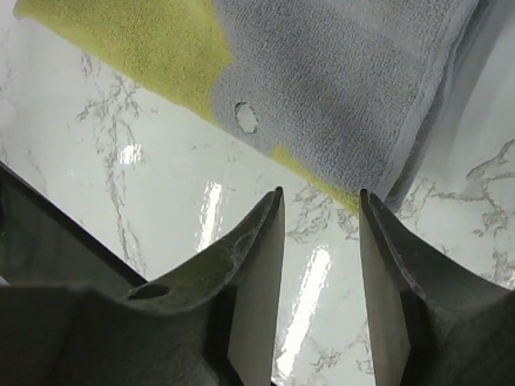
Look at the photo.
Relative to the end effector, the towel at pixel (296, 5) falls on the left.
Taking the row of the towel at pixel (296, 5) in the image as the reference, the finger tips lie below it.
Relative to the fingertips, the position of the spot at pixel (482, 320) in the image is lower.
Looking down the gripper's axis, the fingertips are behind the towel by 9.0 cm.
